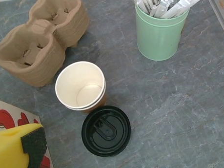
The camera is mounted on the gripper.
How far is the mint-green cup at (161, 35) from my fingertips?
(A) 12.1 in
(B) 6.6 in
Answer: A
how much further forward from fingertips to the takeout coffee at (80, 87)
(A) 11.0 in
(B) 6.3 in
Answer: A
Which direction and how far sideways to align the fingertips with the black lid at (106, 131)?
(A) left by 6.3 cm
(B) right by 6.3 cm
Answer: A
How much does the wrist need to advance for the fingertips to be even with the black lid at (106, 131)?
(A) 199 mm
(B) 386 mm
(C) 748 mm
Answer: A
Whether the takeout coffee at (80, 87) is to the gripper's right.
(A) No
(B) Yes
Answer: A
